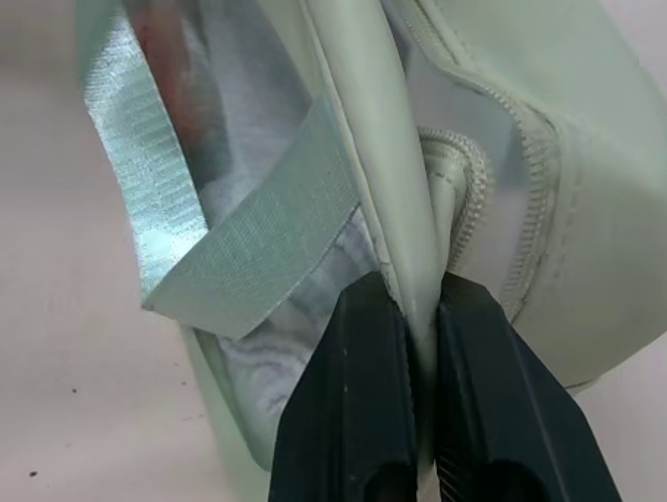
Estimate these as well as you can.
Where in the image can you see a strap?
(233, 254)
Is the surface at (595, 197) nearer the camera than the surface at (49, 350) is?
Yes
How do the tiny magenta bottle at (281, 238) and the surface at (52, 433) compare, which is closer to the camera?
No tiny magenta bottle in this image
